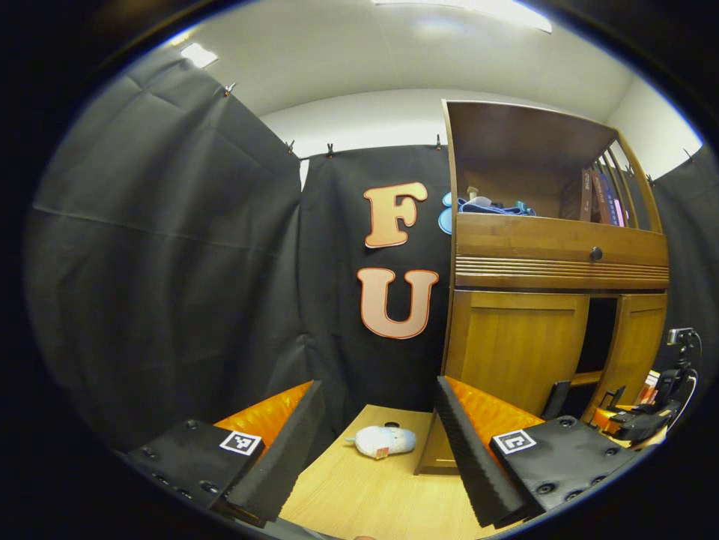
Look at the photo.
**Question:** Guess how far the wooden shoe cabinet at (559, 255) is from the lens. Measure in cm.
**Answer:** Roughly 31.5 cm

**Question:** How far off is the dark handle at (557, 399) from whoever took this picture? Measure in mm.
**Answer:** Roughly 282 mm

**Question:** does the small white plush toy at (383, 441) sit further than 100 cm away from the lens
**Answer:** Nope

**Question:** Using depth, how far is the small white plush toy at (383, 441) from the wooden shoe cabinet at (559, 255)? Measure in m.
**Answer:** Roughly 0.702 m

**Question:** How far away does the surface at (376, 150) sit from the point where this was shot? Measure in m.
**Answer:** Roughly 1.089 m

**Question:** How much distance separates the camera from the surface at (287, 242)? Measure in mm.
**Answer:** Roughly 1033 mm

